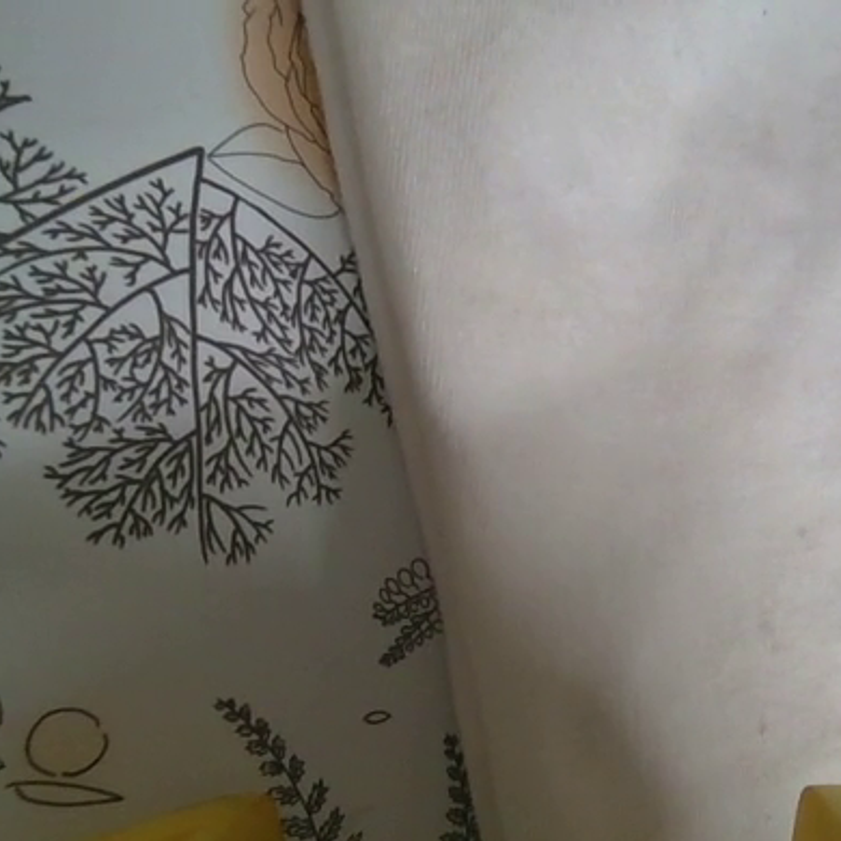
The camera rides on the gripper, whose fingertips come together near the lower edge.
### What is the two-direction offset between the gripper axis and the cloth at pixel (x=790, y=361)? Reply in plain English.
Shift it 0.042 metres right and 0.035 metres up.

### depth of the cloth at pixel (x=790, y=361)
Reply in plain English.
Roughly 0.138 metres from the viewpoint.

